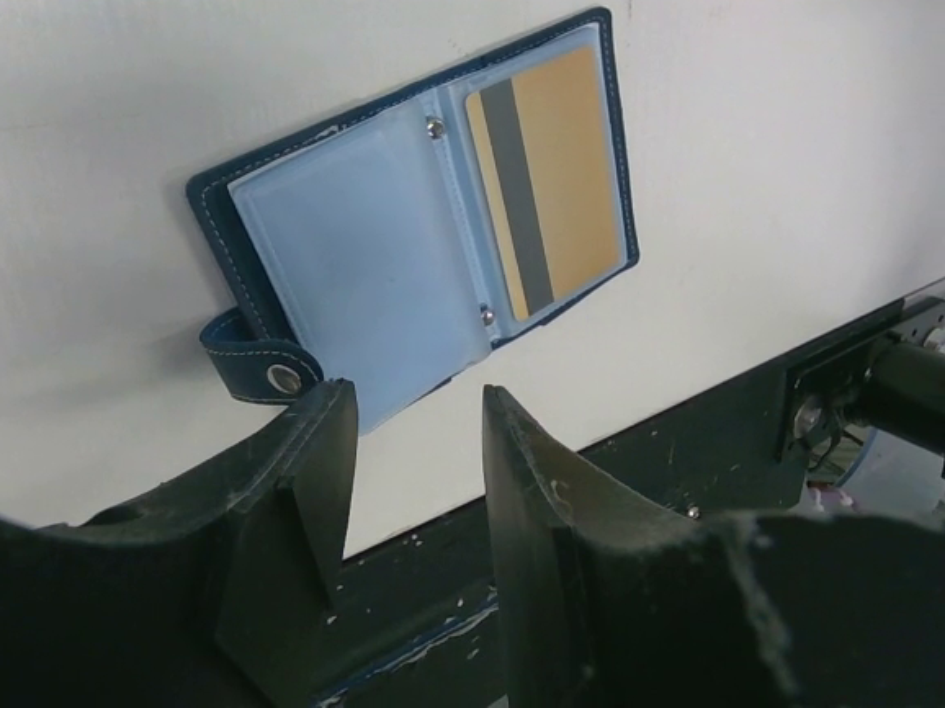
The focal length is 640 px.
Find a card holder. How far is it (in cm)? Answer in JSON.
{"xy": [393, 241], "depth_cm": 20.1}
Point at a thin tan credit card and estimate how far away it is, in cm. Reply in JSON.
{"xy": [538, 128], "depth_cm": 21.7}
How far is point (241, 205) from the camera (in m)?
0.171
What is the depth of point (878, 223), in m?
0.386
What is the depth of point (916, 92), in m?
0.358
